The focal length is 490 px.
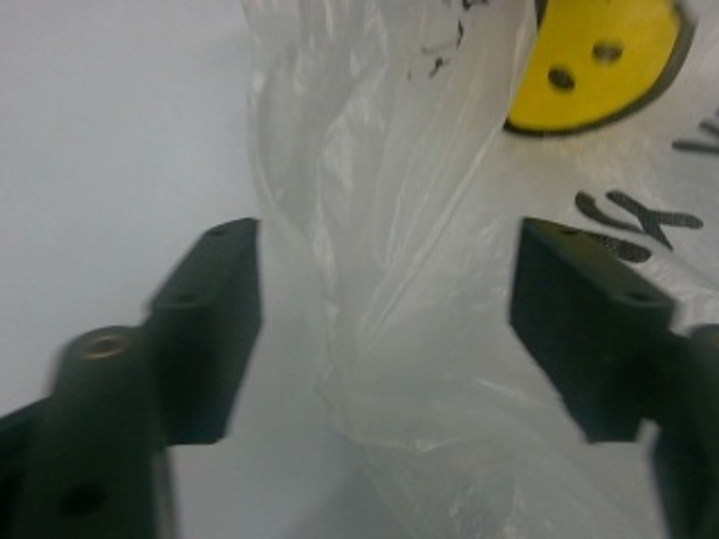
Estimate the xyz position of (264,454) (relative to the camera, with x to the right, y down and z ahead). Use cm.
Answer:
(-3.0, 5.8, 15.1)

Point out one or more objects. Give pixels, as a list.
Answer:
- bag (385, 225)

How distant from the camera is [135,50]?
10.01 inches

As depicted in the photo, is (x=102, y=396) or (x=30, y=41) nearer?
(x=102, y=396)

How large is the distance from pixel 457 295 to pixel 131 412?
12.5 cm

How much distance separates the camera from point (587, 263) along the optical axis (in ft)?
0.28

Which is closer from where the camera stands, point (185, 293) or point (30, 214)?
point (185, 293)

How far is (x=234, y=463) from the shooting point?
15.0 centimetres

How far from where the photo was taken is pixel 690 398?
2.52 inches

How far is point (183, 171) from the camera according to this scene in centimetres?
20.9

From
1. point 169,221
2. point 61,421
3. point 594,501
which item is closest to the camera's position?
point 61,421

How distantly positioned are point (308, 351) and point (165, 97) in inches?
6.01

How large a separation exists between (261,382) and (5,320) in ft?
0.33

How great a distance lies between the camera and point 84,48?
0.839 ft

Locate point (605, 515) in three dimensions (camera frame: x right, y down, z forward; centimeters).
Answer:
(6.6, 6.6, 13.0)

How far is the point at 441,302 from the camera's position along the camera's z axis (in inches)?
6.60

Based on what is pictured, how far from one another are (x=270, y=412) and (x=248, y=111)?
14.1 cm

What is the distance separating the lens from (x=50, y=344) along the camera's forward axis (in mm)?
170
